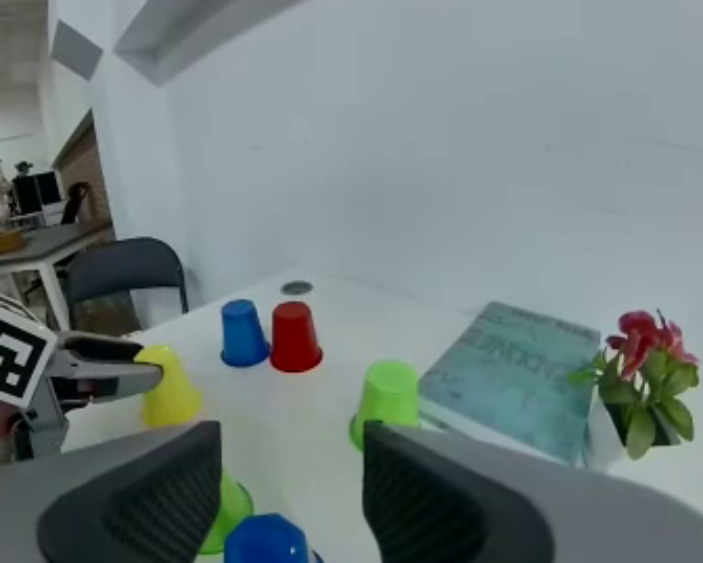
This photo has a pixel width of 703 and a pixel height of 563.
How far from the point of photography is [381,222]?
0.578m

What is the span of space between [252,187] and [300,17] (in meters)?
0.419

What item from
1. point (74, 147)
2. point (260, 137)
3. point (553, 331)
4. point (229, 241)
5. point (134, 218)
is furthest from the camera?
point (74, 147)

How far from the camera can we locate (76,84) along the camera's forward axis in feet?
4.398

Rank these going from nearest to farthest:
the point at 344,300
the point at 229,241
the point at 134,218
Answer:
the point at 344,300
the point at 229,241
the point at 134,218

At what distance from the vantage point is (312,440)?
30.5 centimetres

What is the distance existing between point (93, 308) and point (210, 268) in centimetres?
201.5

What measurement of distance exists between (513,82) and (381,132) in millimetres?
221

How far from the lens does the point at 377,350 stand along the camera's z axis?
0.448m

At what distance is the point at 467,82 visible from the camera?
15.89 inches

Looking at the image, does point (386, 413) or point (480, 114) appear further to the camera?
point (480, 114)

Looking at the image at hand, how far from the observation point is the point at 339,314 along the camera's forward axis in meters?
0.541

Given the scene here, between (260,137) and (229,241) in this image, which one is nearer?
(260,137)

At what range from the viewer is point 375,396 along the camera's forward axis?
273mm

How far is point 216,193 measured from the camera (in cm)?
89.0

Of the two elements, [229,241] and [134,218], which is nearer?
[229,241]

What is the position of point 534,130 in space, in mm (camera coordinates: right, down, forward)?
(248, -194, 379)

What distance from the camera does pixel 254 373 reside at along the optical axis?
39.7 cm

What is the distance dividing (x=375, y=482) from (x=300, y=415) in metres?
0.255

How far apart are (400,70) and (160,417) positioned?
59.0cm

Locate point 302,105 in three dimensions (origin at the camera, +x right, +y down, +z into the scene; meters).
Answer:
(-0.090, -0.357, 0.585)

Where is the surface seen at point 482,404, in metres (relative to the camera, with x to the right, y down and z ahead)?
(0.133, 0.122, 0.305)

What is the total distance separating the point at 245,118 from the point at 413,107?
44.4cm
